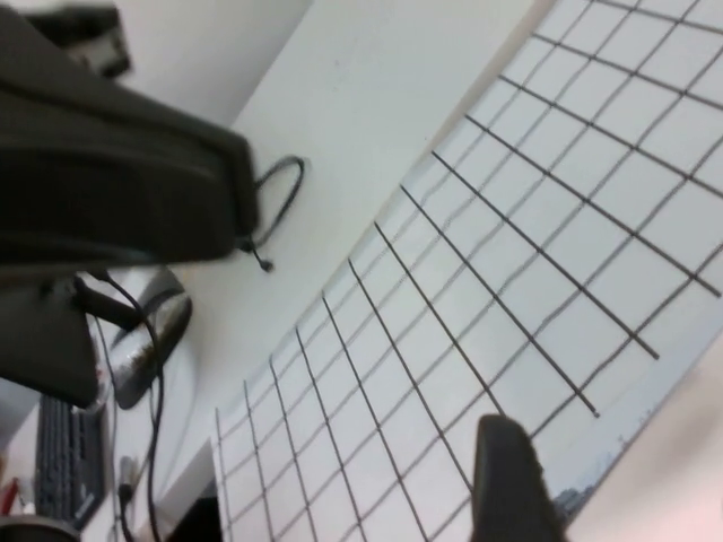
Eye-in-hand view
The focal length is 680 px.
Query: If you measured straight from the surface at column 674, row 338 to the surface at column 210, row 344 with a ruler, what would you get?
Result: about 0.520 m
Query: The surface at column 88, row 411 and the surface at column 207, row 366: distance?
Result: about 0.191 m
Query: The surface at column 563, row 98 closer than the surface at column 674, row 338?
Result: no
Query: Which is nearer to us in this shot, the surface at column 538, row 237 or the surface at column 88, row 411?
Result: the surface at column 538, row 237
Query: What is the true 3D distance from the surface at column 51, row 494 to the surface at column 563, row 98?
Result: about 0.680 m
